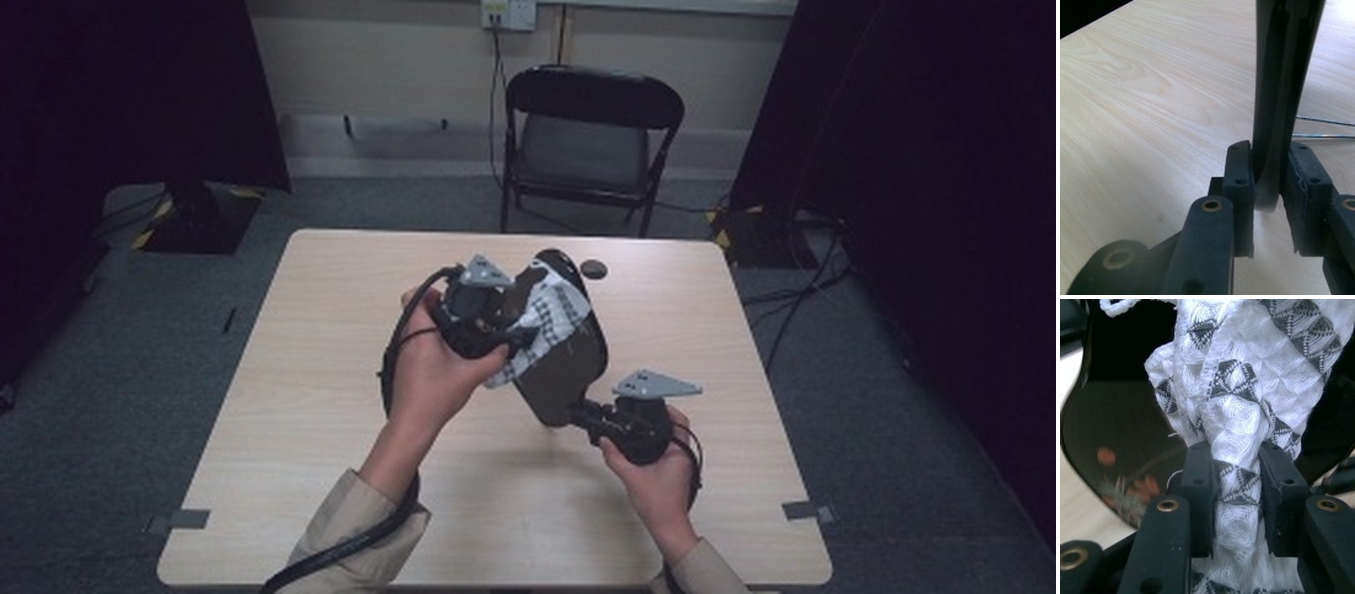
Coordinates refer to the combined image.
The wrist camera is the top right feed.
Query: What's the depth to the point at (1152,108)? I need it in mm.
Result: roughly 285 millimetres
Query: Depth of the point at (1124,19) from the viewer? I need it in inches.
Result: roughly 18.3 inches
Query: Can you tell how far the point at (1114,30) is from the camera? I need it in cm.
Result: roughly 44.4 centimetres
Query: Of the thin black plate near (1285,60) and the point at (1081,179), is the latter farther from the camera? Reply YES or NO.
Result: YES
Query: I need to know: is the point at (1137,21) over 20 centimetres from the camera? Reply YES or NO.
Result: YES
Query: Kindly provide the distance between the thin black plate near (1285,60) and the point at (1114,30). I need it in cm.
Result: roughly 44.7 centimetres
